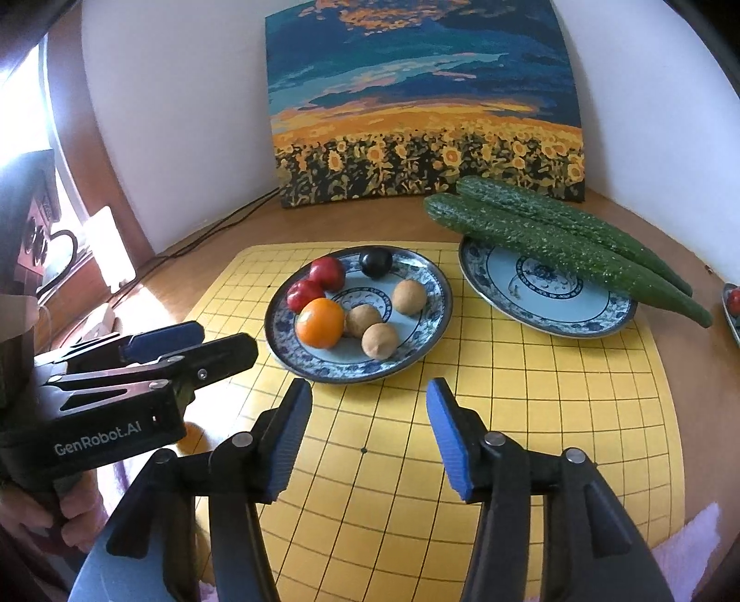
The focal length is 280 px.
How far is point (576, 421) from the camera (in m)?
0.132
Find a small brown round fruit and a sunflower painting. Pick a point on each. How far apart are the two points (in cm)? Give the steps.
Small brown round fruit: pixel (360, 316), depth ≈ 19.1 cm
Sunflower painting: pixel (391, 97), depth ≈ 32.3 cm
Offset across the image ≈ 31.3 cm
Depth offset = 32.3 - 19.1 = 13.2 cm
Total distance = √(offset across the image² + depth offset²) = √(31.3² + 13.2²) = 34.0 cm
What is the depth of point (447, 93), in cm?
30.5
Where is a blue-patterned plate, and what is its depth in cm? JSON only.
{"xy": [342, 364], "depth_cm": 19.1}
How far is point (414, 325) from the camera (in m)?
0.205
